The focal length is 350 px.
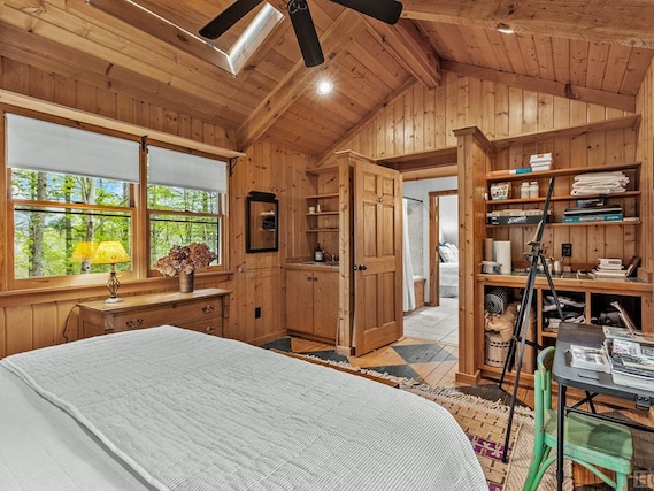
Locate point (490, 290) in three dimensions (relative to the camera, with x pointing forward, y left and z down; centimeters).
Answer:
(316, -148, 41)

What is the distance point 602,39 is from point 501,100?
1.78 meters

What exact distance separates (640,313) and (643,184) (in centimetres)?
101

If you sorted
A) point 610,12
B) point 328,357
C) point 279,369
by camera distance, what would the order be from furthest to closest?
point 328,357 > point 610,12 > point 279,369

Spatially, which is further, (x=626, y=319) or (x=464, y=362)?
(x=464, y=362)

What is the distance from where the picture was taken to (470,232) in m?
2.89

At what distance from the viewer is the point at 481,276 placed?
298cm

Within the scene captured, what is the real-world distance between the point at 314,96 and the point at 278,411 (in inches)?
141

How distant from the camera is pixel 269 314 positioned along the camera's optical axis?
4.39 metres

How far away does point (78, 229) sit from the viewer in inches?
112

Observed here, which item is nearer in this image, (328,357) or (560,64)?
(560,64)

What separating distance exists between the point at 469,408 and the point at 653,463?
3.26 feet

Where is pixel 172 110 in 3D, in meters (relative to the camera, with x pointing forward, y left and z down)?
(3.38, 1.44, -1.26)

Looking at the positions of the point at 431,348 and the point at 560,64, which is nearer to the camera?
the point at 560,64

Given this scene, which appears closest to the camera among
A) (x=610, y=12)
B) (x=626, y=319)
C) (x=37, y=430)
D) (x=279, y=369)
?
(x=37, y=430)

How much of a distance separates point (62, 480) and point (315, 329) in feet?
11.9

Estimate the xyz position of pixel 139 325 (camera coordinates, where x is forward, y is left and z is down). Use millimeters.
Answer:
(2673, 1377, 593)

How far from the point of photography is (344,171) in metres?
3.71

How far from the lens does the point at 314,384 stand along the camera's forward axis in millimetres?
1213

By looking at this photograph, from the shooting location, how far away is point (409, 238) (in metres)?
6.65

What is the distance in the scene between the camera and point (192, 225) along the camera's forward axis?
369 cm

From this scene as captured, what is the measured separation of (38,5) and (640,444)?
14.8ft

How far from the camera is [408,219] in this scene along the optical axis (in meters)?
6.71
